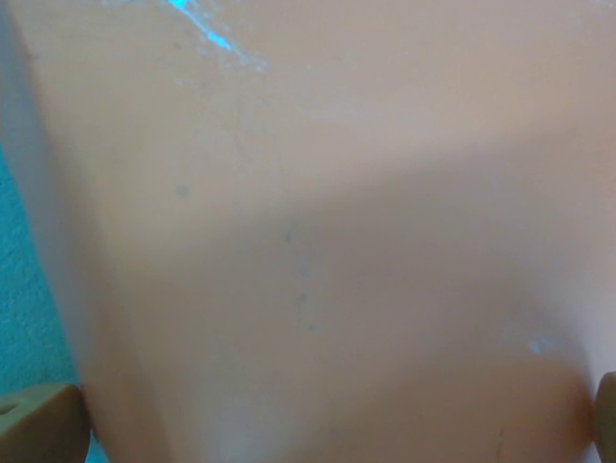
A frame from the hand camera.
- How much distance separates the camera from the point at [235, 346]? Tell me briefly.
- 0.078 metres or so.
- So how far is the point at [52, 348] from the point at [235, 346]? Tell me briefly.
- Close to 0.049 metres.
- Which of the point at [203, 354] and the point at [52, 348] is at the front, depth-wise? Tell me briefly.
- The point at [203, 354].
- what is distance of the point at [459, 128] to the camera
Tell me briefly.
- It's 0.093 metres away.
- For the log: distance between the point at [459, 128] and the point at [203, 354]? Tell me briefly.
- Straight line: 0.060 metres.
